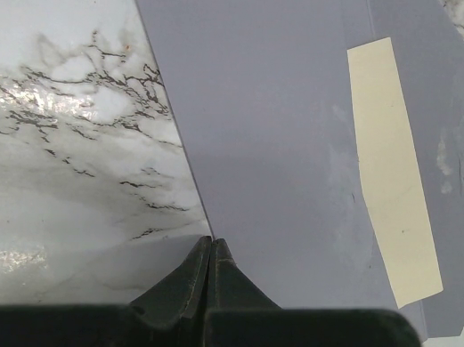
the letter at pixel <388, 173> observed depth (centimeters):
18.7
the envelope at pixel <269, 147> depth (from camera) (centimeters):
15.9
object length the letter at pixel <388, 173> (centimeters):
14.9
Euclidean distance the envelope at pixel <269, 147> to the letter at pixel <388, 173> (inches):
2.9
